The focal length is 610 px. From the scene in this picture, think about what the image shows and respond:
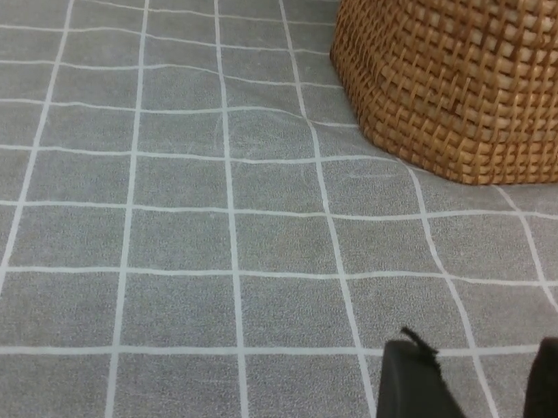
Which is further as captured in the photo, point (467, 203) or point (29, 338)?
point (467, 203)

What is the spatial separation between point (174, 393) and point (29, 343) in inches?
2.24

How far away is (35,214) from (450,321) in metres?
0.185

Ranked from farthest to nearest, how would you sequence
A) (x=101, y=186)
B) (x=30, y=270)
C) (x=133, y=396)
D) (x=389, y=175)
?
1. (x=389, y=175)
2. (x=101, y=186)
3. (x=30, y=270)
4. (x=133, y=396)

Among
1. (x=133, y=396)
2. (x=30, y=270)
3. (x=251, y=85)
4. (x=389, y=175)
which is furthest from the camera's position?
(x=251, y=85)

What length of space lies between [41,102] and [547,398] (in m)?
0.293

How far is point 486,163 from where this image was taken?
1.061 feet

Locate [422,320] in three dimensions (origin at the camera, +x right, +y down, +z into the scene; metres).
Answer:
(0.060, 0.047, 0.259)

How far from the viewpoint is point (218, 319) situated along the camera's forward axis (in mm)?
243

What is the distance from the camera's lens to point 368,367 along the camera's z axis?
0.781ft

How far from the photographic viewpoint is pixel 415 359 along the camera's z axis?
0.105m

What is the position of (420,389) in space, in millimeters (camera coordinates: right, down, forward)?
(21, 27, 94)

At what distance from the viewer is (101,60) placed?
368mm

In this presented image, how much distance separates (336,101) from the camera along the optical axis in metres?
0.376

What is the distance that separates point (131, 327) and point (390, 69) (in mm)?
187

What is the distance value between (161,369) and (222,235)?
74 millimetres

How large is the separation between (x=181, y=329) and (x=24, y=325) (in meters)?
0.059

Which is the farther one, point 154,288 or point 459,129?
point 459,129

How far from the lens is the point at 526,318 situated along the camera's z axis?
10.63 inches

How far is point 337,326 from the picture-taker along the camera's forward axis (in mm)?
250

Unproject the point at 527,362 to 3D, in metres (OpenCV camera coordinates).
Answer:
(0.099, 0.062, 0.253)

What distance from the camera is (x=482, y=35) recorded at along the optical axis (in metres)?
0.289

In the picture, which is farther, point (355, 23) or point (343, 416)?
point (355, 23)
